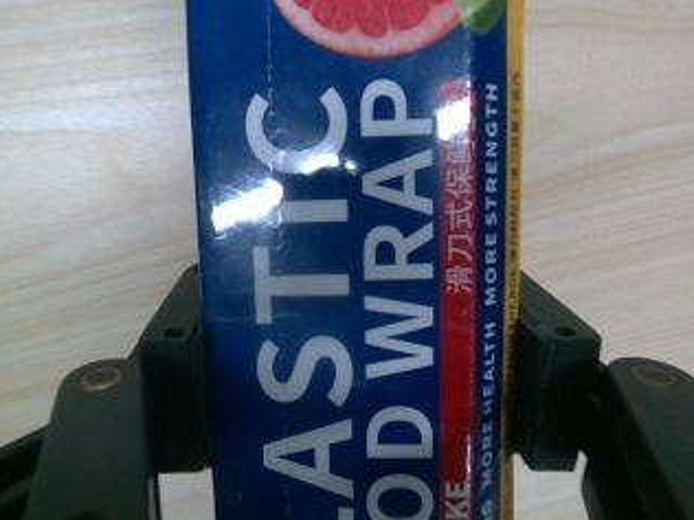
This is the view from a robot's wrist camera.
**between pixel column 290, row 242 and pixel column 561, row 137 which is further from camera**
pixel column 561, row 137

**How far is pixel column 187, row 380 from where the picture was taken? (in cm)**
6.4

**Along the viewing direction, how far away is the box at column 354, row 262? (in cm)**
6.4

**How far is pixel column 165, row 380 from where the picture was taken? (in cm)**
6.5

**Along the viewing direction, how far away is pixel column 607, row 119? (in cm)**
15.3

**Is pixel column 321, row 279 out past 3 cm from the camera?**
yep

